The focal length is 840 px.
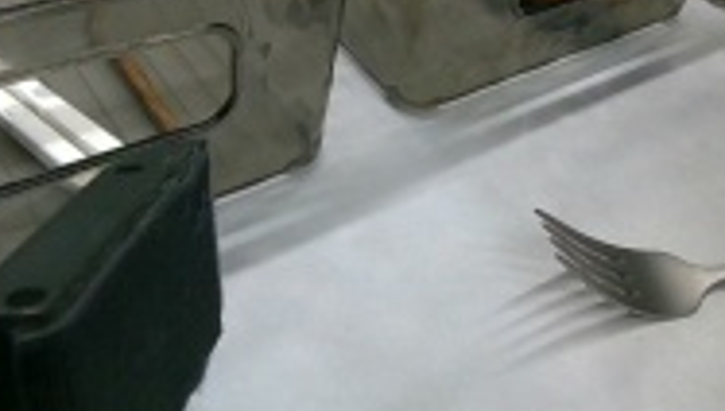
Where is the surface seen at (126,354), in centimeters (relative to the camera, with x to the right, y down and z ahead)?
(-2.1, 1.3, 8.1)

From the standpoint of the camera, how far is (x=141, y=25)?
178 mm

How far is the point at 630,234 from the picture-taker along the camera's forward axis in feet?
0.82

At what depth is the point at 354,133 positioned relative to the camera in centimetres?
26.4

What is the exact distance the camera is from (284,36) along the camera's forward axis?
0.673ft

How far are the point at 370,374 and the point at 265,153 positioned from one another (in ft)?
0.22

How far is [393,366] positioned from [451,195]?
6.2 centimetres

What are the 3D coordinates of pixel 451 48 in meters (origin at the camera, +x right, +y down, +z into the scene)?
(0.028, -0.049, 0.256)

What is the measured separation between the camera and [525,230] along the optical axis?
246mm

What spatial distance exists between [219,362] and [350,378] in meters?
0.03

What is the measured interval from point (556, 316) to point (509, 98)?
9.0 centimetres

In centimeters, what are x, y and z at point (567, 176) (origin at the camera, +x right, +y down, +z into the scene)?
(6.6, -0.9, 26.4)

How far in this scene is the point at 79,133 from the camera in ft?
0.76

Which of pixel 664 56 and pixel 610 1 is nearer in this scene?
pixel 610 1

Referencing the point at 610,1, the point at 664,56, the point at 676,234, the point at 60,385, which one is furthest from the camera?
the point at 664,56

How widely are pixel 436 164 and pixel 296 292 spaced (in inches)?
2.55

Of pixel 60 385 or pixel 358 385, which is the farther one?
pixel 358 385

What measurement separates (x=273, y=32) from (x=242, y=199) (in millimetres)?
56

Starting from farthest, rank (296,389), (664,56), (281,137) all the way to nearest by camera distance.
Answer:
1. (664,56)
2. (281,137)
3. (296,389)

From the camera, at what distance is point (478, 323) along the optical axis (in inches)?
8.75

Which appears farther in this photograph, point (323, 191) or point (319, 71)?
point (323, 191)

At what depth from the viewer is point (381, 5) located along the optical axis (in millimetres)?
259

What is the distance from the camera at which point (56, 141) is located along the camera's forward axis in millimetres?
230
